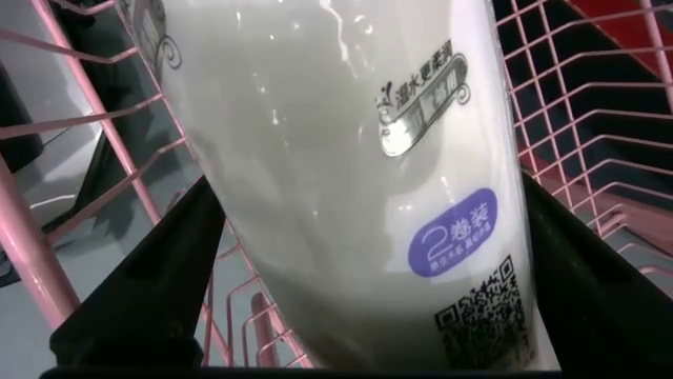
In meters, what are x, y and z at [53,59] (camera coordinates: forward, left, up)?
(0.533, 0.438, 0.205)

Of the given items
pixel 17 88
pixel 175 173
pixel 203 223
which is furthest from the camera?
pixel 175 173

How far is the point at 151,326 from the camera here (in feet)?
0.23

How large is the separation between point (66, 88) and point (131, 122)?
0.756 feet

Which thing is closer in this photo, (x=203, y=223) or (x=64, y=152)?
(x=203, y=223)

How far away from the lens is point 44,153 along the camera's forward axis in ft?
1.77

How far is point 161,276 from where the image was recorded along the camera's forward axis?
83mm

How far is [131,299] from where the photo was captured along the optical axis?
0.07 meters

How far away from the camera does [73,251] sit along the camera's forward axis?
0.77m

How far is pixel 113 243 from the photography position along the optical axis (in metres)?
0.79

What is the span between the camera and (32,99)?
1.734ft

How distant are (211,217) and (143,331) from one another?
1.64 inches

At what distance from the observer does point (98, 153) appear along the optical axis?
56.7cm

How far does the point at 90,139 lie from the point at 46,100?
81 millimetres

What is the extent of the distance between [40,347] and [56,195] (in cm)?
45.3

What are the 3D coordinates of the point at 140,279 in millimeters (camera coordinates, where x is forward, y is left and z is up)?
(81, 46, -21)

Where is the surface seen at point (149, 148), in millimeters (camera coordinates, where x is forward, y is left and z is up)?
(781, 420, 95)

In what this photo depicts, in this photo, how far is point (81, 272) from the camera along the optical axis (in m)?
0.78

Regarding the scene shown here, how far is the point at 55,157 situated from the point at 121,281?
0.61 meters

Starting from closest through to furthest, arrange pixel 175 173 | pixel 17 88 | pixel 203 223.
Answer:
pixel 203 223 < pixel 17 88 < pixel 175 173

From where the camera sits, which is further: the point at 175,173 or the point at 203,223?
the point at 175,173

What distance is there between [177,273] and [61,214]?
639 millimetres
